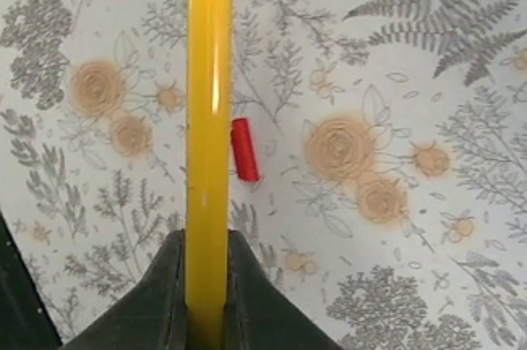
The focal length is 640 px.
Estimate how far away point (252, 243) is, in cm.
41.8
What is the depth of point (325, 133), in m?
0.406
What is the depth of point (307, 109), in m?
0.409
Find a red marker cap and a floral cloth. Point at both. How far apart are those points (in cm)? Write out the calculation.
Red marker cap: pixel (244, 154), depth ≈ 41.1 cm
Floral cloth: pixel (482, 89), depth ≈ 38.3 cm
Gap across the image ≈ 14.8 cm
Depth gap = 41.1 - 38.3 = 2.8 cm
Total distance = √(gap across the image² + depth gap²) = √(14.8² + 2.8²) = 15.1 cm
